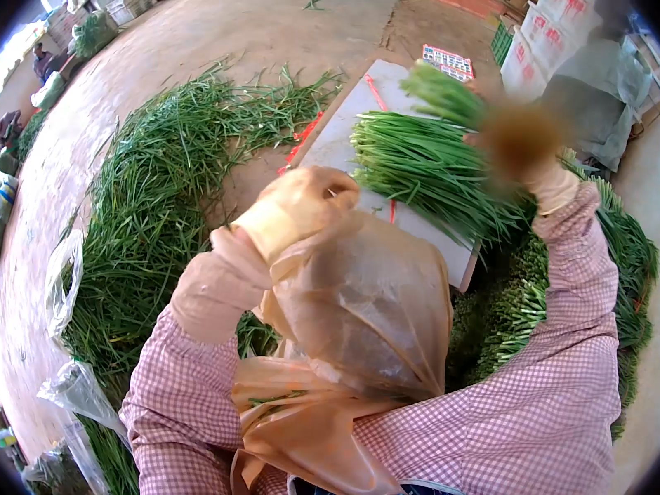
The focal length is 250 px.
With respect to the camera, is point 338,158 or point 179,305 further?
point 338,158

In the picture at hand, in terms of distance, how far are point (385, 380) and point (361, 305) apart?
115 millimetres

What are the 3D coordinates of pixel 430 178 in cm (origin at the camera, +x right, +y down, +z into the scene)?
(16.1, -11.1, 37.3)

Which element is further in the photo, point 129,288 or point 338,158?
point 129,288

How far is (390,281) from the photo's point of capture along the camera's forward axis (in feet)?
0.875

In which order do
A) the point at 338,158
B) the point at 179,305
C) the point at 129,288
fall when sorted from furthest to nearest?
the point at 129,288, the point at 338,158, the point at 179,305

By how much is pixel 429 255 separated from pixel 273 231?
0.660 ft

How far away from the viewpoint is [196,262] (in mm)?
197

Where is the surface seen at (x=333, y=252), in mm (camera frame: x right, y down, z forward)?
(4, 5, 275)

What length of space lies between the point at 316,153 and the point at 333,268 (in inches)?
10.63

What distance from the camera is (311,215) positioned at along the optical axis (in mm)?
232

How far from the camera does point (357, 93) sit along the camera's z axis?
488 mm

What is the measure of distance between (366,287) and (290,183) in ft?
0.432

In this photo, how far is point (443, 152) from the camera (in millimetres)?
377

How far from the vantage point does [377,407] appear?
0.273m

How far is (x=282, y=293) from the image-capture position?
32.3cm

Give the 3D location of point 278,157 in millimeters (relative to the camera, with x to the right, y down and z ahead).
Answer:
(-175, -303, 806)

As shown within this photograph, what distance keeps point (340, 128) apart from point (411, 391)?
18.57 inches

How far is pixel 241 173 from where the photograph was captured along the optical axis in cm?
80.6

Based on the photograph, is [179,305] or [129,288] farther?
[129,288]

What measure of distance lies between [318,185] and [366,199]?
193 millimetres

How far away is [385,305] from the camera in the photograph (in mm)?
268

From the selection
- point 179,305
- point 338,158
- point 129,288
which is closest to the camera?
point 179,305
